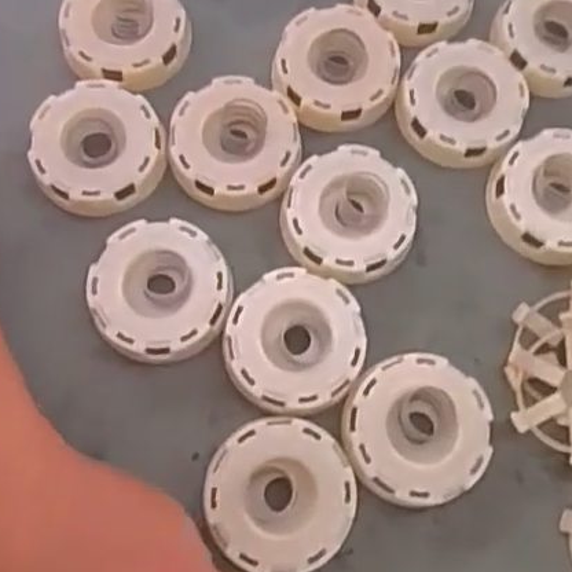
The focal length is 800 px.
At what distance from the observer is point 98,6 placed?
41.0 cm

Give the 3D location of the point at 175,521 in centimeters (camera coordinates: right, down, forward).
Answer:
(-4.2, 9.0, 31.9)

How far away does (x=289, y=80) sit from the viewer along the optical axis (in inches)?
15.94

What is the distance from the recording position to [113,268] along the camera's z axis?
1.238 ft

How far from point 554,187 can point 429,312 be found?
90mm

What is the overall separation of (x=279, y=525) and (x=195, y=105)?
0.20m

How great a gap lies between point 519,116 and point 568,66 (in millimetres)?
41

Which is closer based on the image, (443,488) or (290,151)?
(443,488)

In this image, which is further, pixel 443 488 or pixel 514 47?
pixel 514 47

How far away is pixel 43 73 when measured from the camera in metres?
0.43

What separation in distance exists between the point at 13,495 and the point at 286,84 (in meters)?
0.23

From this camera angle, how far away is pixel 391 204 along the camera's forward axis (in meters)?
0.39

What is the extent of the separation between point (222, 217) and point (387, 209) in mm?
84

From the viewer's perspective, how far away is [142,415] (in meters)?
0.38

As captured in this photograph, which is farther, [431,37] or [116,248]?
[431,37]

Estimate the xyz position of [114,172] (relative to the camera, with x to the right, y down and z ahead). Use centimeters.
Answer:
(-8.3, -5.6, 38.9)

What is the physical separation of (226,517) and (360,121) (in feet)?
0.66

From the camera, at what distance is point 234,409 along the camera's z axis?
0.38 m

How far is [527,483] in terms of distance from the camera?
0.38 m

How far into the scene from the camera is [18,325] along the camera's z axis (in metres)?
0.39

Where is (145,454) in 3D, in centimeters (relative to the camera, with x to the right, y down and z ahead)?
(-6.4, 7.6, 37.7)
